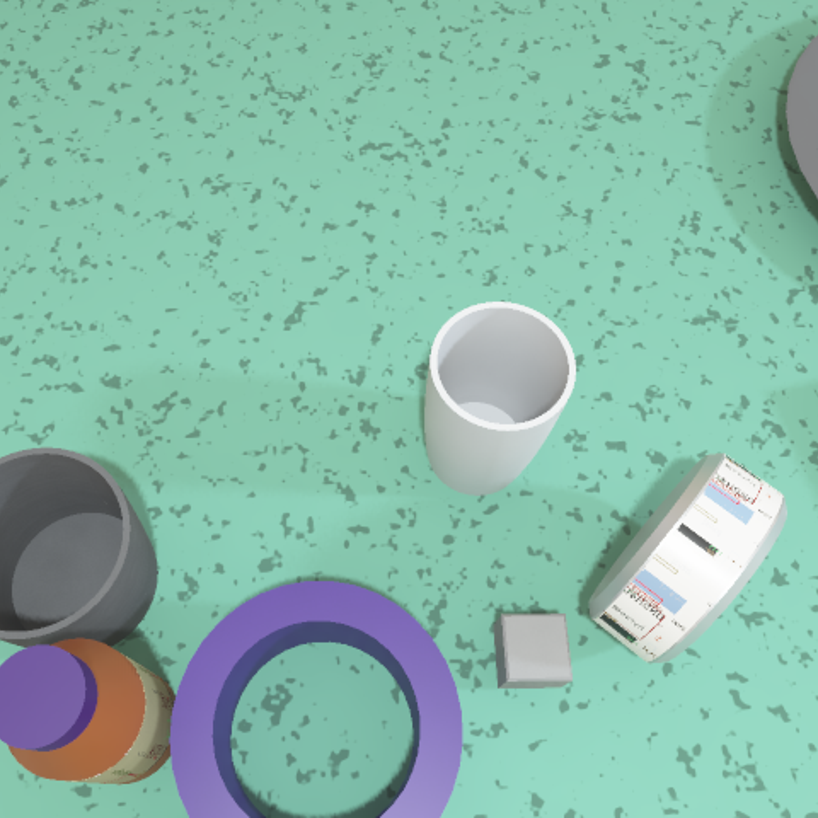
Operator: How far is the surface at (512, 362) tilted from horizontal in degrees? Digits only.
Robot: 88
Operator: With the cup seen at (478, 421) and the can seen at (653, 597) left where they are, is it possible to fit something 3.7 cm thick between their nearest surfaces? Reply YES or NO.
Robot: YES
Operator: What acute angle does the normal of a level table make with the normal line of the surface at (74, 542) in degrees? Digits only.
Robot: 0
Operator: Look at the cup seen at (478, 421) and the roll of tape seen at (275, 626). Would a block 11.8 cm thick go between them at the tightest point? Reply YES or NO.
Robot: NO
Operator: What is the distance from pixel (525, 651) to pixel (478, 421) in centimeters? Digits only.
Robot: 9.9
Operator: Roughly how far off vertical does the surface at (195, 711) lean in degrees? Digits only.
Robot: 90
